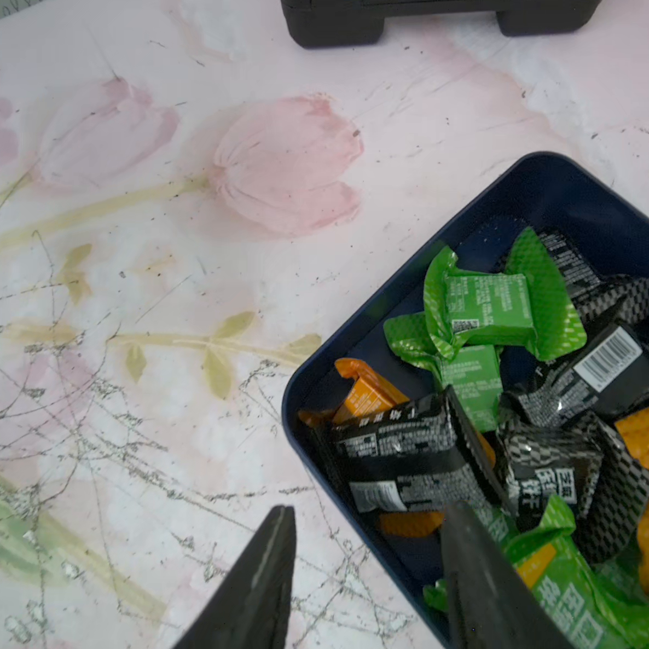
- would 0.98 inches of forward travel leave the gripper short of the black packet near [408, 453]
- Yes
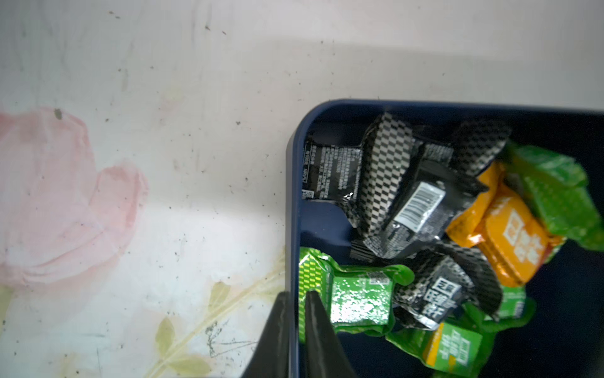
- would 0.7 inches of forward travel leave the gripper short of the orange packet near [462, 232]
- Yes
